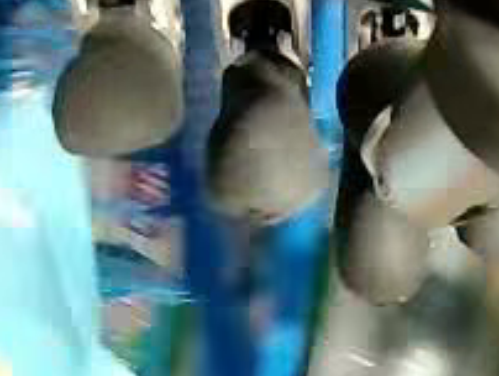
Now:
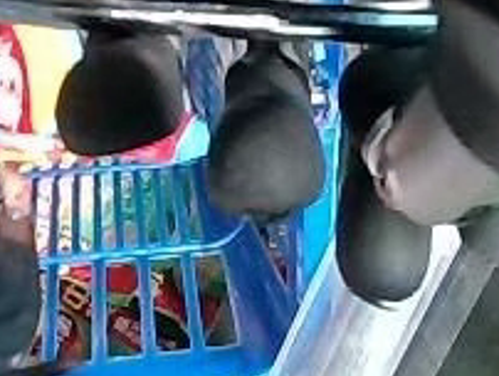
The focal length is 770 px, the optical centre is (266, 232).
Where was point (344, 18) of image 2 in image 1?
moved
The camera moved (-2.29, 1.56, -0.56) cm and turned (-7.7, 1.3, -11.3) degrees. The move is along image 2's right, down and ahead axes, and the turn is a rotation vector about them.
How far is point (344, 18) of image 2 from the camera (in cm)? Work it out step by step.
Same point in image 1: it moved, so can't triangulate
Estimated depth ≈ 11.9 cm
